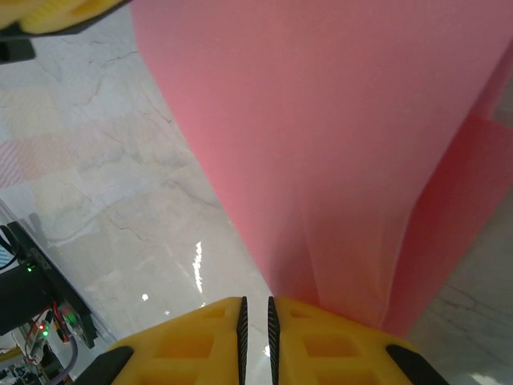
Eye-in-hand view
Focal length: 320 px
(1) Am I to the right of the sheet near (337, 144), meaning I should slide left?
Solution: No.
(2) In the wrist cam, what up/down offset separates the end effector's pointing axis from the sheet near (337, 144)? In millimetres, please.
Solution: Up 52mm.
